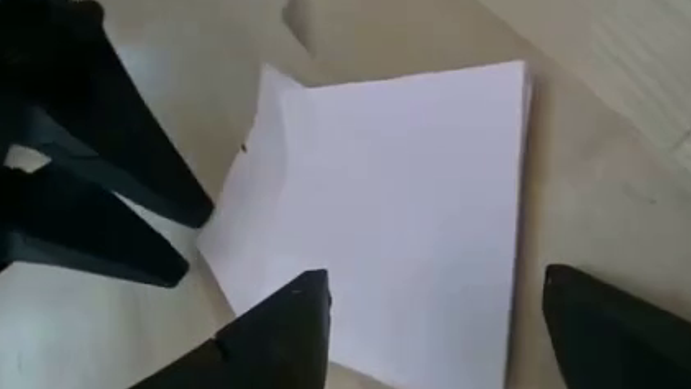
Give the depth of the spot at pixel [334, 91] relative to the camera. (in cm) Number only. 13.8
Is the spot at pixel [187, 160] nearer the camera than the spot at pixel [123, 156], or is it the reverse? spot at pixel [123, 156]
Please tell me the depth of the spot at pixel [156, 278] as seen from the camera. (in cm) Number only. 18.4
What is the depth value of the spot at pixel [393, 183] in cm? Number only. 12.1
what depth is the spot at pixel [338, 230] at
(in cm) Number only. 13.2
